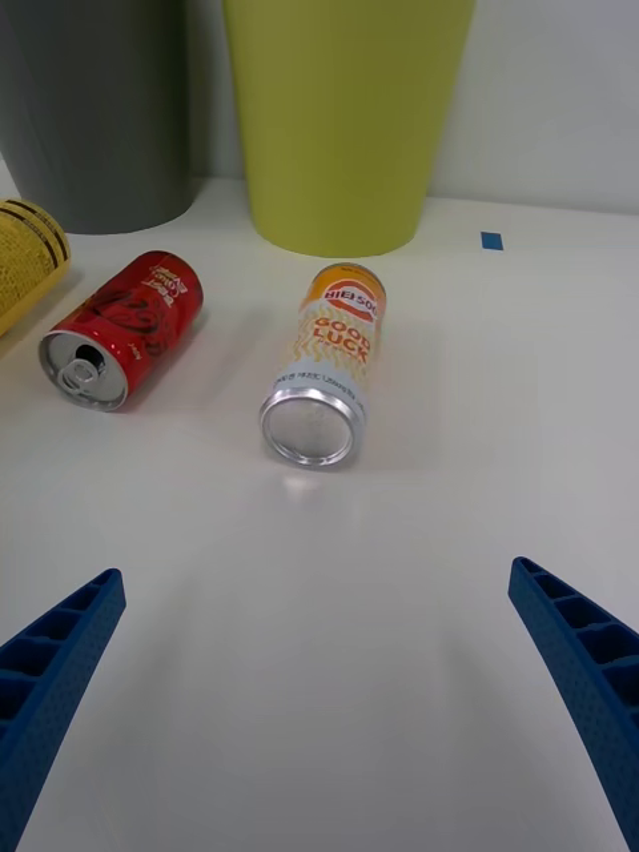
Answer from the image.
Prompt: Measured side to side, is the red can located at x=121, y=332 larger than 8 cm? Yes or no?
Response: no

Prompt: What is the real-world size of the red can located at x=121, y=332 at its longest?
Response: I make the red can located at x=121, y=332 about 11.1 cm.

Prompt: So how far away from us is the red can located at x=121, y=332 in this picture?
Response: Depth: 27.8 cm.

